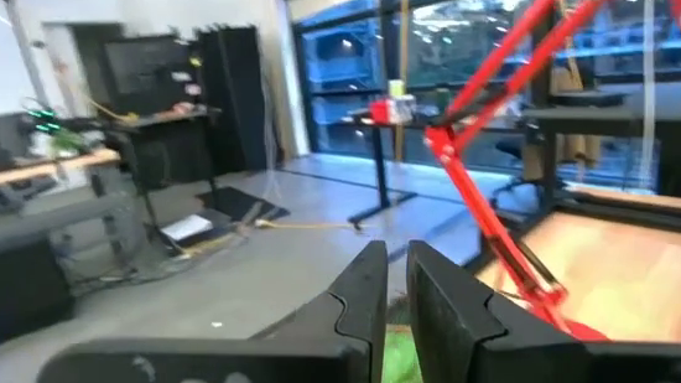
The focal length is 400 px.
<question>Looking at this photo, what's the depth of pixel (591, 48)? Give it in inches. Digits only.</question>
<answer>120.5</answer>
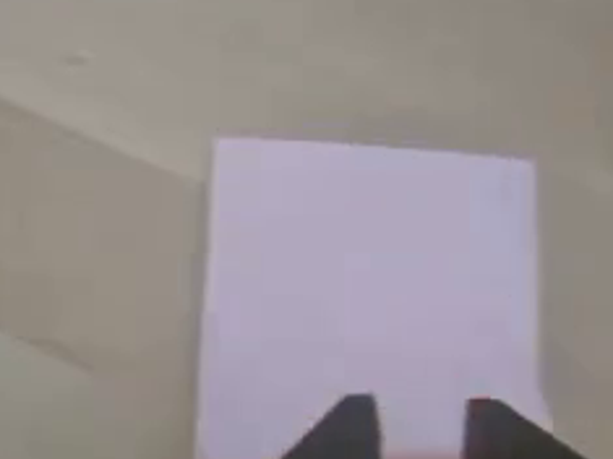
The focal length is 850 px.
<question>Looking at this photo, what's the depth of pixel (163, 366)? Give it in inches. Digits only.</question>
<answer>7.6</answer>
